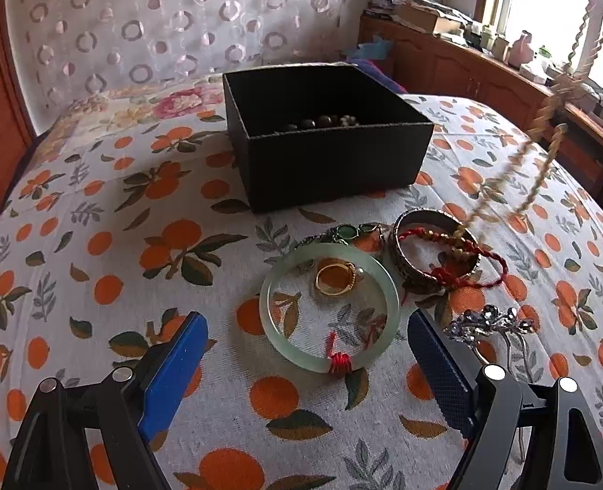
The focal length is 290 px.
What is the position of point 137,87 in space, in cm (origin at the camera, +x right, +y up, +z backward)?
(-73.7, 69.2, -100.7)

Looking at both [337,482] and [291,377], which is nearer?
[337,482]

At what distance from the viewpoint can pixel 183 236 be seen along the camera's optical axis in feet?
0.56

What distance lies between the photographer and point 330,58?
72.40 inches

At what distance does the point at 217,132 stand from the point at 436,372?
0.26 metres

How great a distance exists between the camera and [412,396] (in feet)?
0.38

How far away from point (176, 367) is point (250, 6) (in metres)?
2.07

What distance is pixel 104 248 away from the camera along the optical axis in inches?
6.39

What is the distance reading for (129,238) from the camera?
0.17 m

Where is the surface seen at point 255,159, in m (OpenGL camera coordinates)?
(-0.025, 0.046, -0.151)

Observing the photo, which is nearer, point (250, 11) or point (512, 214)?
point (512, 214)

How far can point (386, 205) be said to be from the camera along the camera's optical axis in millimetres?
198

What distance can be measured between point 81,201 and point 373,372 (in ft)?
0.81

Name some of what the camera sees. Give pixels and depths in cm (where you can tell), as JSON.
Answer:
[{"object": "gold ring", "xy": [335, 276]}, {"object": "pale green bangle", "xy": [330, 304]}, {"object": "red cord bracelet", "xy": [480, 271]}, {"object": "black box", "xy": [337, 165], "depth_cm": 17.3}, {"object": "silver hair comb", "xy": [483, 321], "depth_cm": 13.0}, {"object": "pearl necklace", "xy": [545, 113]}]

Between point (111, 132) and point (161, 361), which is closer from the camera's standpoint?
point (161, 361)

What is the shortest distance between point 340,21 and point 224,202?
2150mm

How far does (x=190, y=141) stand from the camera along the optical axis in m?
0.24

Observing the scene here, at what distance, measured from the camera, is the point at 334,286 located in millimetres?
155
